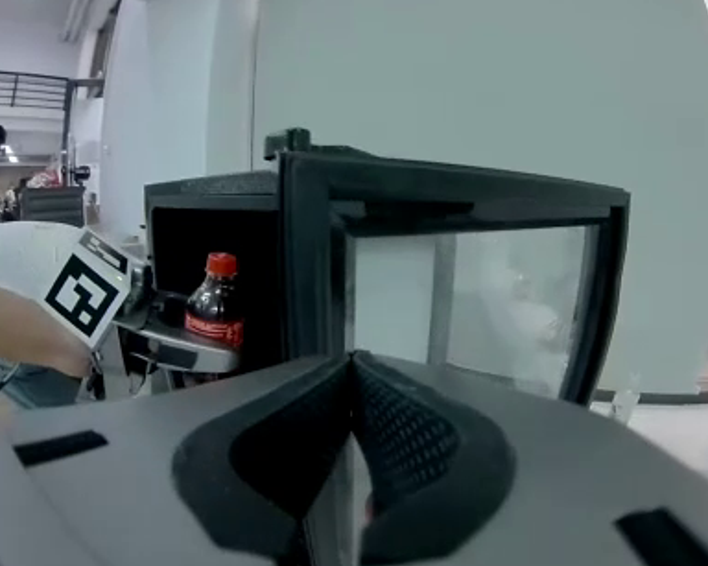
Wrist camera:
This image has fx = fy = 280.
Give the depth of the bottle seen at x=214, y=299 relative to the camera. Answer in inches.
10.0in
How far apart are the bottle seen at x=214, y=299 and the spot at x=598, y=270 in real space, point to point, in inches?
15.3in
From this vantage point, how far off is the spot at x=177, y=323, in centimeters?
25.6cm
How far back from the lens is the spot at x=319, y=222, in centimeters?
11.3cm
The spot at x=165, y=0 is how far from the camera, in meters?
0.946m
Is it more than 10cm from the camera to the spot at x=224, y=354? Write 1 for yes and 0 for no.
1
